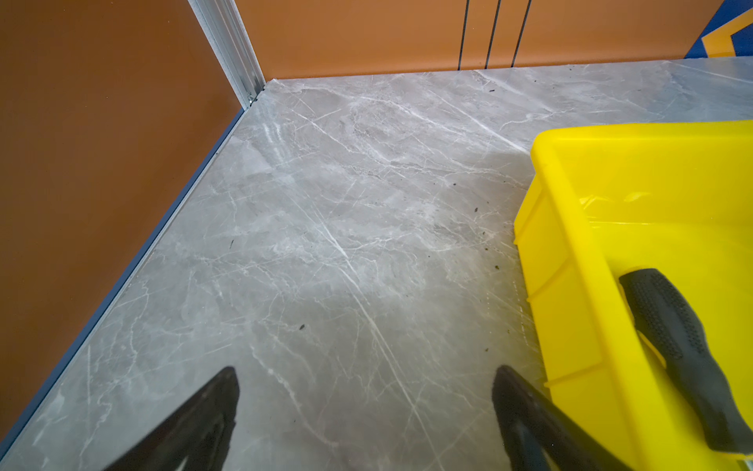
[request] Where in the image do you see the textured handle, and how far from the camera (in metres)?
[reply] (x=677, y=338), 0.134 metres
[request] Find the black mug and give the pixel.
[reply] not in frame
